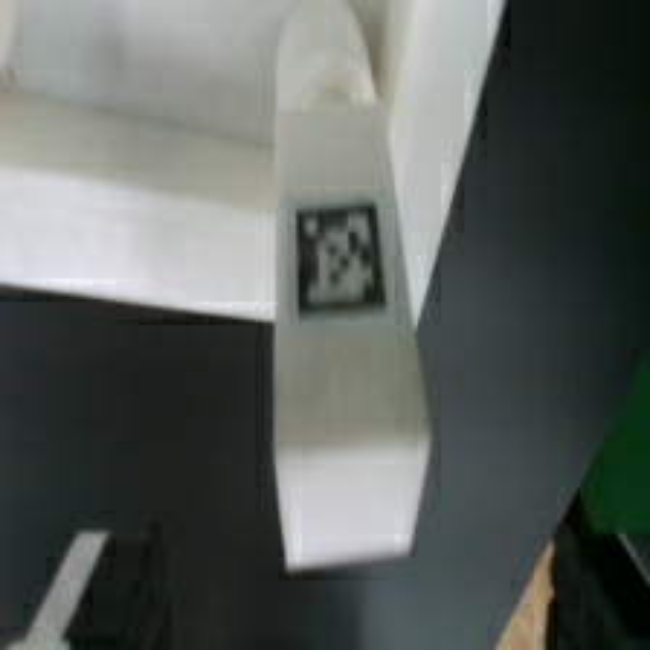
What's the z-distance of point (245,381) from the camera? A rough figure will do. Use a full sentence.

The distance between the lens and point (245,381) is 9 inches.

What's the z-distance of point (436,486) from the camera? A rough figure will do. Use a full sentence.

The distance between the lens and point (436,486) is 10 inches.

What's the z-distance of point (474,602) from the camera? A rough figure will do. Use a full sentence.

The distance between the lens and point (474,602) is 13 inches.

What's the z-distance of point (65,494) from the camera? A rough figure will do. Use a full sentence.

The distance between the lens and point (65,494) is 9 inches.

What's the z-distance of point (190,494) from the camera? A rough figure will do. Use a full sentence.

The distance between the lens and point (190,494) is 10 inches.

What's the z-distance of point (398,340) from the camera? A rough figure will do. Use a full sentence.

The distance between the lens and point (398,340) is 4 inches.

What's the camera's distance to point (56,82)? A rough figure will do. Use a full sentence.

Looking through the camera, point (56,82) is about 6 inches away.

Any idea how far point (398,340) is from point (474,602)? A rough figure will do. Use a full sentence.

distance from point (398,340) to point (474,602) is roughly 10 inches

